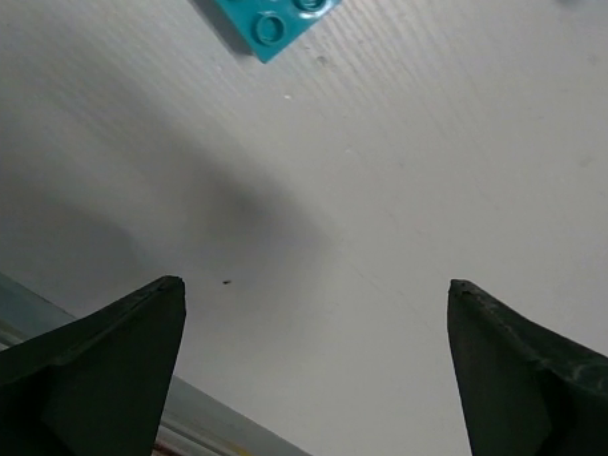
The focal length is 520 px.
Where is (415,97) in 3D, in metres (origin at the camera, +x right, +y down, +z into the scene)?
(0.044, -0.051, 0.203)

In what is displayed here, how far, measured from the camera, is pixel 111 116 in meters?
0.174

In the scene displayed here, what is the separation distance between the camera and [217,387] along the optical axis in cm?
23.7

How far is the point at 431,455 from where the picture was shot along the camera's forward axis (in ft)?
1.006

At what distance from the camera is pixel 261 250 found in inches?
8.36

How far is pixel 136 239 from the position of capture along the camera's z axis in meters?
0.195

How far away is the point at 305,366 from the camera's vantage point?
247mm

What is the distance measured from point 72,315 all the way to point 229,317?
0.197ft

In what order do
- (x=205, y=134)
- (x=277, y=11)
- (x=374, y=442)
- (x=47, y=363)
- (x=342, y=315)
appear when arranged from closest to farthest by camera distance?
(x=47, y=363) < (x=277, y=11) < (x=205, y=134) < (x=342, y=315) < (x=374, y=442)

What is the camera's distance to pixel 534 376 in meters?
0.082

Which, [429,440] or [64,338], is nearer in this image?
[64,338]

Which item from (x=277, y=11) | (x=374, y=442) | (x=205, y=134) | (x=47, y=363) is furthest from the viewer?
(x=374, y=442)

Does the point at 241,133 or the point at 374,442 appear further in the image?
the point at 374,442

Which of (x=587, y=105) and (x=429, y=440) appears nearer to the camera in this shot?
(x=587, y=105)

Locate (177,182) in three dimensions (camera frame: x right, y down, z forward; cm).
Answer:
(-4.5, -1.6, 19.0)

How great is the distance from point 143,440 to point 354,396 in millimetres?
162

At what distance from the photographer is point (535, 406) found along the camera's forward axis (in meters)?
0.082

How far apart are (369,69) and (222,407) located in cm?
16.3

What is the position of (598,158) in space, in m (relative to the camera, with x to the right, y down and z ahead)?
(0.142, -0.033, 0.244)

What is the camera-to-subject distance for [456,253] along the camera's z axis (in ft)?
0.799

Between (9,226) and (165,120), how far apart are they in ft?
0.208

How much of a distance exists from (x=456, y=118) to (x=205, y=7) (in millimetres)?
107

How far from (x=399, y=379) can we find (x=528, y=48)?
0.557 ft
